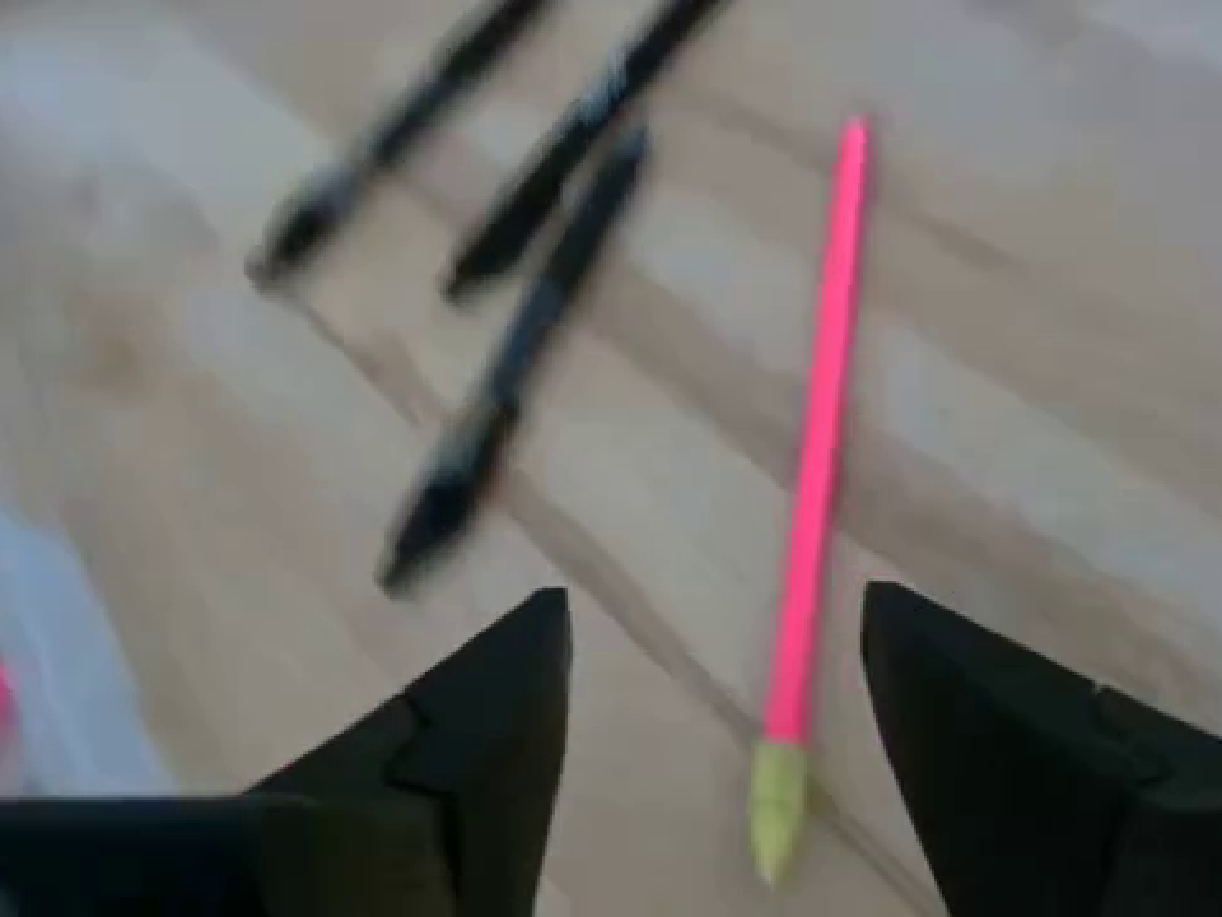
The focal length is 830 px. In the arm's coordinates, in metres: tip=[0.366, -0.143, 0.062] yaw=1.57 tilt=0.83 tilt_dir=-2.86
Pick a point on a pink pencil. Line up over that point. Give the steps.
Pink pencil: pixel (777, 760)
Spot straight below the gripper: (781, 694)
Error right in the image ≈ -0.001 m
Error up in the image ≈ -0.012 m
Image right, in the arm's axes = (cos(yaw), sin(yaw)) = (cos(1.57), sin(1.57)) = (0.001, 1.000)
Image up, in the arm's axes = (-sin(yaw), cos(yaw)) = (-1.000, 0.001)
Move = error right * image right + error up * image up = -0.001 * (0.001, 1.000) + (-0.012) * (-1.000, 0.001) = (0.012, -0.001) m
New position = tip + move = (0.366, -0.143) + (0.012, -0.001) = (0.378, -0.144) m
Length of the move = sqrt(0.012^2 + (-0.001)^2) = 0.012 m
Already lined up (within 0.02 m)? 0.012 < 0.02, so yes
